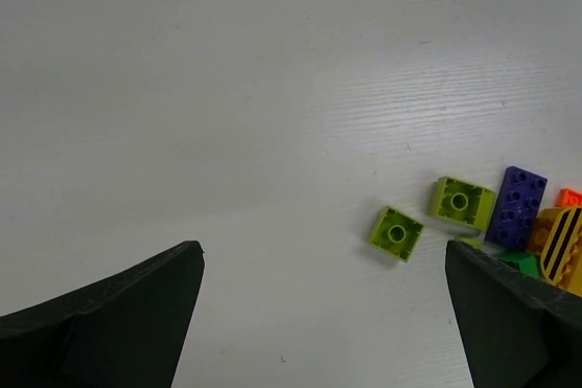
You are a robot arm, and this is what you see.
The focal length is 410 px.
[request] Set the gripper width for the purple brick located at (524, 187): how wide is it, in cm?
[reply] 3.4
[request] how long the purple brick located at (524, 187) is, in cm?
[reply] 6.2
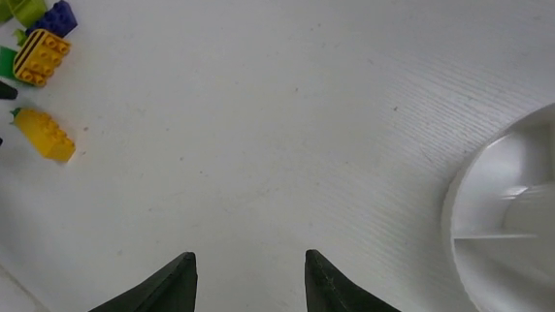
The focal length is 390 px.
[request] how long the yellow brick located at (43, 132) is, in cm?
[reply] 7.0
